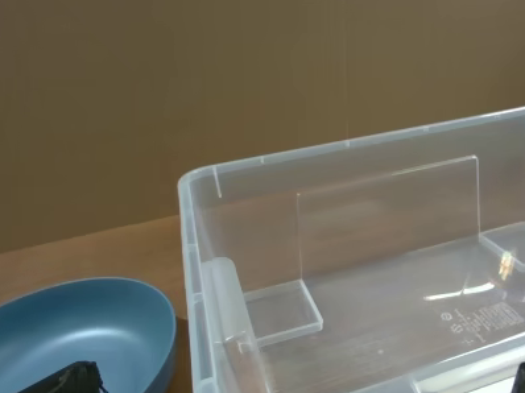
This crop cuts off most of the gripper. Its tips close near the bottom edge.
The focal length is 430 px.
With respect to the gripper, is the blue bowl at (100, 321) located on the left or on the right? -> left
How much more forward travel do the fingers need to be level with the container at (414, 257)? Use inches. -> about 12.7 inches
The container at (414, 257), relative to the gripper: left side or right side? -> right
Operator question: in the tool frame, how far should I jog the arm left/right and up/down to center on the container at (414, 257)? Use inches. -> right by 4.4 inches, then down by 5.9 inches
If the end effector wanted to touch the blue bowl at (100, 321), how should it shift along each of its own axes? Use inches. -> left by 7.5 inches, then down by 6.8 inches, then forward by 9.5 inches
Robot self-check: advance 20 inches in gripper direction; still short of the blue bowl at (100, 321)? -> no
